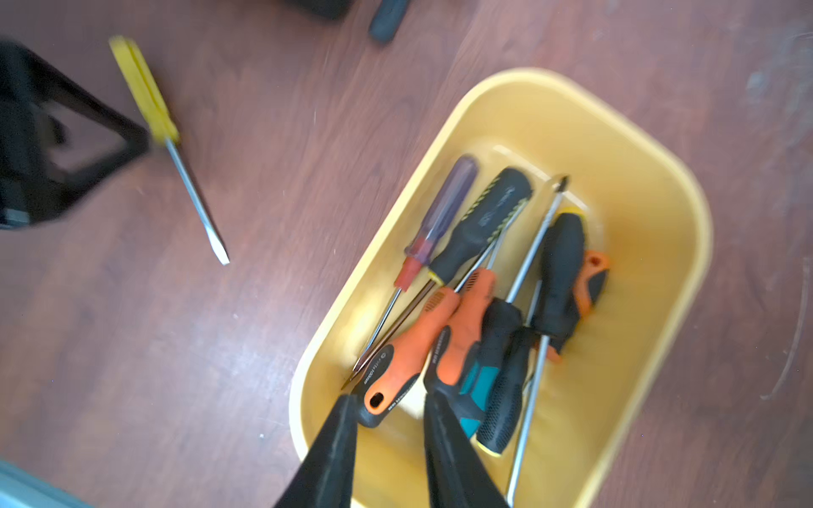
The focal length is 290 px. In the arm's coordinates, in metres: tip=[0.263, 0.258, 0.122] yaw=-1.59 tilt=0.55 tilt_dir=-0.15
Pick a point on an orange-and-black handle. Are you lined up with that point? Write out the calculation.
Orange-and-black handle: at (405, 352)
Going straight down, the gripper lands at: (381, 339)
Gap right in the image ~ 0.015 m
Gap up in the image ~ -0.004 m
Image right, in the arm's axes = (cos(yaw), sin(yaw)) = (cos(-1.59), sin(-1.59)) = (-0.019, -1.000)
Image up, in the arm's axes = (-sin(yaw), cos(yaw)) = (1.000, -0.019)
Move = gap right * image right + gap up * image up = 0.015 * (-0.019, -1.000) + (-0.004) * (1.000, -0.019) = (-0.004, -0.015) m
Target = tip + move = (0.263, 0.258) + (-0.004, -0.015) = (0.259, 0.243) m
Length of the move = sqrt((-0.004)**2 + (-0.015)**2) = 0.016 m
Lined up (within 0.02 m)? 0.016 < 0.02, so yes
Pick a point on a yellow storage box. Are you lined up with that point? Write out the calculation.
Yellow storage box: at (625, 144)
Going straight down, the gripper lands at: (381, 339)
Gap right in the image ~ 0.145 m
Gap up in the image ~ 0.118 m
Image right, in the arm's axes = (cos(yaw), sin(yaw)) = (cos(-1.59), sin(-1.59)) = (-0.019, -1.000)
Image up, in the arm's axes = (-sin(yaw), cos(yaw)) = (1.000, -0.019)
Move = gap right * image right + gap up * image up = 0.145 * (-0.019, -1.000) + 0.118 * (1.000, -0.019) = (0.115, -0.147) m
Target = tip + move = (0.263, 0.258) + (0.115, -0.147) = (0.378, 0.111) m
Length of the move = sqrt(0.115**2 + (-0.147)**2) = 0.187 m
Lined up (within 0.02 m)? 0.187 >= 0.02, so no
